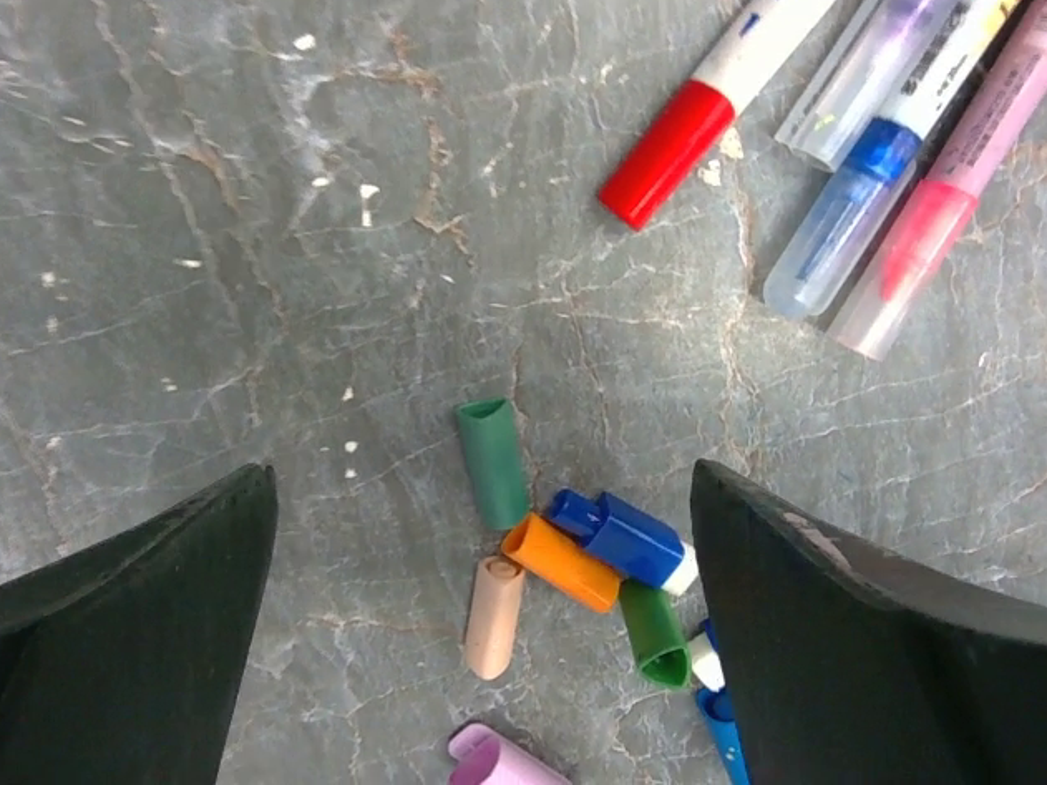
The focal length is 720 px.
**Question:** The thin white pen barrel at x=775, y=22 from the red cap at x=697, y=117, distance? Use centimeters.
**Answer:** I get 2.4 centimeters.

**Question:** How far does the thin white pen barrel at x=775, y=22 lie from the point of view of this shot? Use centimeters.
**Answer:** 14.0 centimeters from the camera.

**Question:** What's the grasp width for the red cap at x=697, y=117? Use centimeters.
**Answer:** Around 1.1 centimeters, I'd say.

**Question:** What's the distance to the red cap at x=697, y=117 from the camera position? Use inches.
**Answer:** Roughly 5.6 inches from the viewpoint.

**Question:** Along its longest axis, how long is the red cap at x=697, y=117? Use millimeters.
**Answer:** Around 30 millimeters, longest side.

